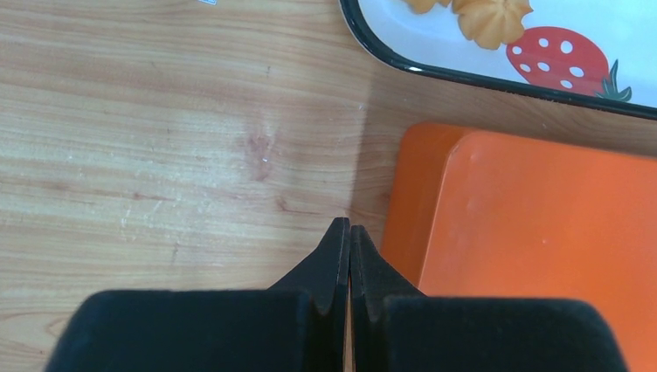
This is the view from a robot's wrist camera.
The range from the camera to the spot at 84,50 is 186 millimetres.
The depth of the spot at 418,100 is 207 millimetres.
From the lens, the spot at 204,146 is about 202 millimetres away.
